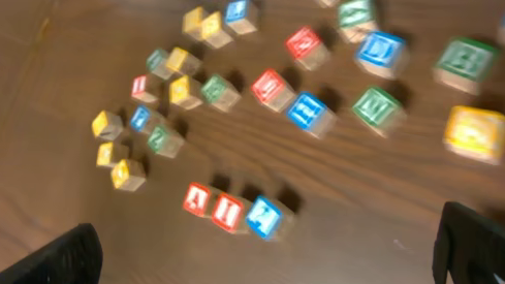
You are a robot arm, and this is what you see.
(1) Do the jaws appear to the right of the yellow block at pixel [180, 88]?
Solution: Yes.
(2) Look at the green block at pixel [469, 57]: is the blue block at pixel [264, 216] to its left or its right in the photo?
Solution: Left.
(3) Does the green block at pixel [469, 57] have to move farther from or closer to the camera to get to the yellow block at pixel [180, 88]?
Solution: Farther.
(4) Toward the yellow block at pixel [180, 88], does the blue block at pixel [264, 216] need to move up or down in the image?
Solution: Up.
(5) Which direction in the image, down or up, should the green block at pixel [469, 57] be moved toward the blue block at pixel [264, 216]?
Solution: Down.
